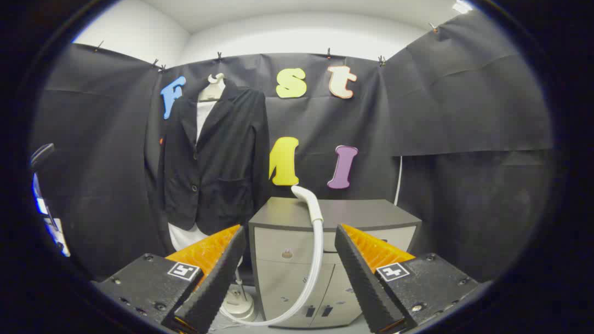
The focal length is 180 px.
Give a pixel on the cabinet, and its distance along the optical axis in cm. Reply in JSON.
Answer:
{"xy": [361, 215], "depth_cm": 57.6}

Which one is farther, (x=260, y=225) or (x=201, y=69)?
(x=201, y=69)

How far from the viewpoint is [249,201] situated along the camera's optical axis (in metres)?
0.585

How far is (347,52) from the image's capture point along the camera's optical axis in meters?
1.030

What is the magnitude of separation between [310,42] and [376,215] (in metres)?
1.421

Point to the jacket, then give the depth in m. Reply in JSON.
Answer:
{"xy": [215, 156], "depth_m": 0.565}

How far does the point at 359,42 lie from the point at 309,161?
3.928ft

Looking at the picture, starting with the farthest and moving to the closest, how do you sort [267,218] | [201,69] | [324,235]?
[201,69], [267,218], [324,235]

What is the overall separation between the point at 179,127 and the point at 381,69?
1.338 metres

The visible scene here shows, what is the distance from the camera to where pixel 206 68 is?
1.050 meters

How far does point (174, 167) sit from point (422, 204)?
120.9 cm

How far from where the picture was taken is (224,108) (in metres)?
0.581

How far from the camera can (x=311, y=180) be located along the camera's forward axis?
3.656 ft

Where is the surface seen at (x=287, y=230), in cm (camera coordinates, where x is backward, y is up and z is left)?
(-47.0, -20.5, 2.5)

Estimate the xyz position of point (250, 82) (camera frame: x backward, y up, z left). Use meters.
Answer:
(-1.078, 0.681, 0.330)

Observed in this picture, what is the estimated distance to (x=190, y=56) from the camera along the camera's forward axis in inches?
42.73

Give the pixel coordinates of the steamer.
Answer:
(308, 200)

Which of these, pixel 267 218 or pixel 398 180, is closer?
pixel 267 218

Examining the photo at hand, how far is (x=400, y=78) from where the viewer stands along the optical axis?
82.1 centimetres

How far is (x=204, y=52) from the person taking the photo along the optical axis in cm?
108.2
